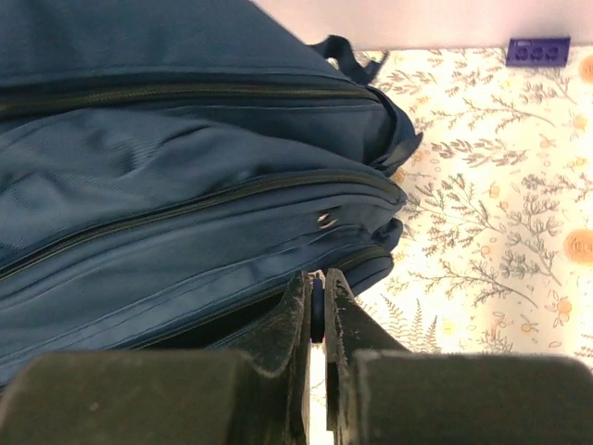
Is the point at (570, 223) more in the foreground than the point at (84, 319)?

No

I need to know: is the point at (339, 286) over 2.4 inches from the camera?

Yes

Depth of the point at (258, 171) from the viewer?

About 6.8 inches

